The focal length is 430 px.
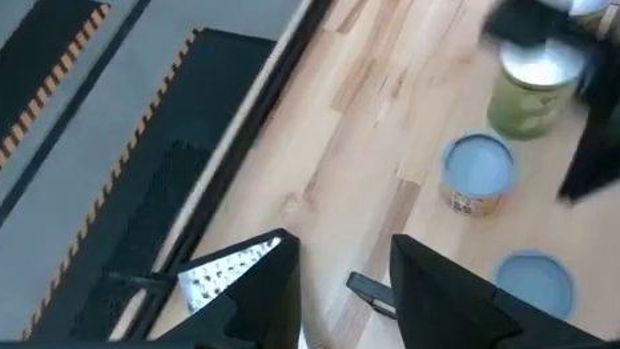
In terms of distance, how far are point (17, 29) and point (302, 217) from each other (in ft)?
7.90

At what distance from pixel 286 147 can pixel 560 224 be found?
317 mm

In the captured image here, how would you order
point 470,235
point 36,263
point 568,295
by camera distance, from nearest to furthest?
point 568,295 → point 470,235 → point 36,263

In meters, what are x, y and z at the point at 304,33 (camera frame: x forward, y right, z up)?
(0.611, -0.009, 0.198)

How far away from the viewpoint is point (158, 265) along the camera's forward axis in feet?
1.70

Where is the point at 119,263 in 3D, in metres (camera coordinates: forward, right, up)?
(0.868, -0.389, -0.181)

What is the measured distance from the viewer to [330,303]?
0.47 m

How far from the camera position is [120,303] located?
0.83 meters

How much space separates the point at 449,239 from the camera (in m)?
0.42

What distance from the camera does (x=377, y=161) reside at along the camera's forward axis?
1.704ft

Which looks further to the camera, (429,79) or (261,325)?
(429,79)

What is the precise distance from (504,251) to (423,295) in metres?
0.37

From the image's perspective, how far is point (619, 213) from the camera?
15.63 inches

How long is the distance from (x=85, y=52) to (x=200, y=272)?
195.2 cm

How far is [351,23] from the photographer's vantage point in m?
0.61

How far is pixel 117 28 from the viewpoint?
2.02 m

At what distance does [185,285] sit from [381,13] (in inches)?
17.26

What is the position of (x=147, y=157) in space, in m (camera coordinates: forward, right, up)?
(1.661, -0.632, 0.064)

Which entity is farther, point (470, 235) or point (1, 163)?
point (1, 163)

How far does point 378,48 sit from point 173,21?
1.63 meters

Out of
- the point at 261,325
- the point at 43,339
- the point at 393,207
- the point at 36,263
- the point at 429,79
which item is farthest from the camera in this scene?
the point at 36,263

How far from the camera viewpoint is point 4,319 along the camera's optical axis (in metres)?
1.58

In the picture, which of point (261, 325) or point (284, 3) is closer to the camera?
point (261, 325)
